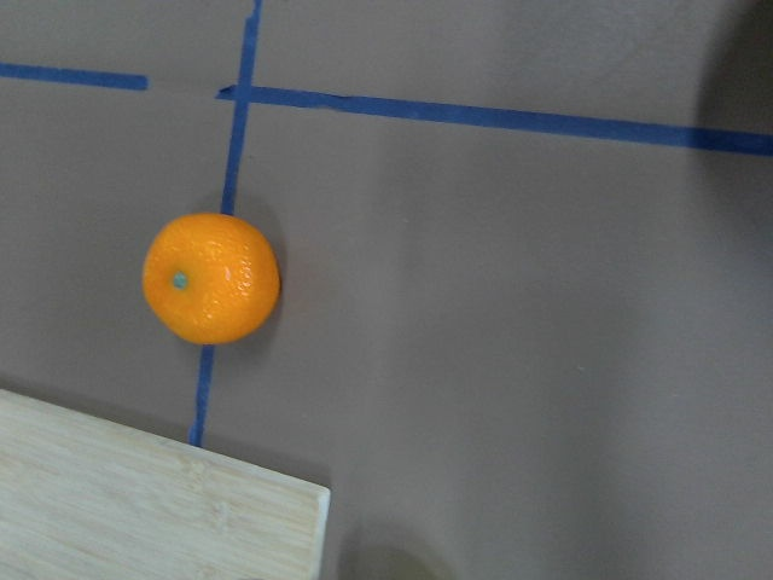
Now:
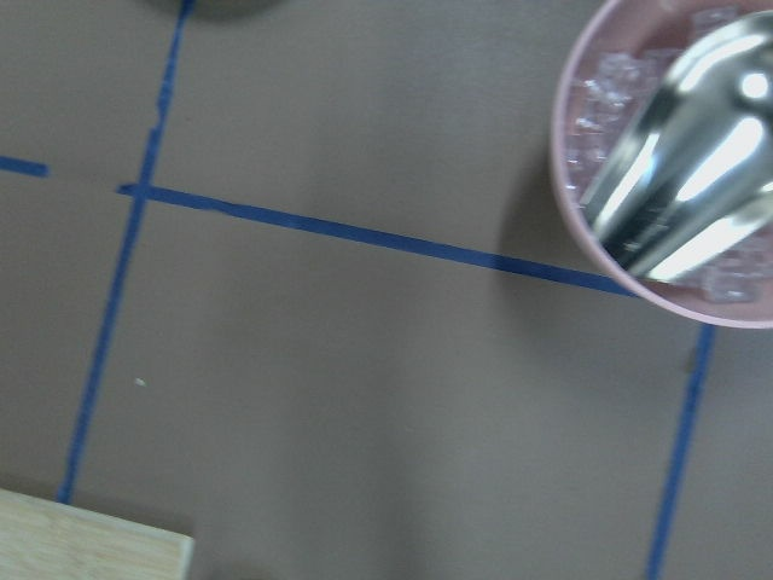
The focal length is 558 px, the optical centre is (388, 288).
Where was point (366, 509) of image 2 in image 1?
[528, 460]
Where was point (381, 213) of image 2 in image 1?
[530, 85]
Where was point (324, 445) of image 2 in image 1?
[471, 383]
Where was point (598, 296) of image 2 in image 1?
out of view
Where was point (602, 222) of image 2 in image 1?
out of view
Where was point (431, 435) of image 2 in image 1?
[610, 370]
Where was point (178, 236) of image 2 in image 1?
[286, 145]
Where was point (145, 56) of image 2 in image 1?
out of view
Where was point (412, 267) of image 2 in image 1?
[576, 153]
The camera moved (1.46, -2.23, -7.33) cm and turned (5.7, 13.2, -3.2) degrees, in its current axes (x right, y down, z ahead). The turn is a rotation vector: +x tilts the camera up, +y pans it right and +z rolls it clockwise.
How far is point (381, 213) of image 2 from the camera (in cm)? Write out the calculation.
Match in image 1: (530, 85)
Lens distortion: small
Without the rotation = (530, 85) rotated by (-5.7, -13.2, 3.2) degrees = (405, 156)
Shift in y = 156 - 213 = -57 px
Pixels from centre = 156 - 288 = -132 px
Depth = (focal length * move down - pixels from centre * move ahead) / shift = (558 * (-2.23) - (-132) * (-7.33)) / (-57) = (-1244.34 - 967.56) / (-57) = -2211.9 / (-57) = 38.8 cm
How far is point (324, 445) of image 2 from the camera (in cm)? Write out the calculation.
Match in image 1: (471, 383)
Lens distortion: small
Without the rotation = (471, 383) rotated by (-5.7, -13.2, 3.2) degrees = (335, 442)
Shift in x = 335 - 324 = 11 px
Pixels from centre = 335 - 388 = -53 px
Depth = (focal length * move right - pixels from centre * move ahead) / shift = (558 * 1.46 - (-53) * (-7.33)) / 11 = (814.68 - 388.49) / 11 = 426.19 / 11 = 38.7 cm
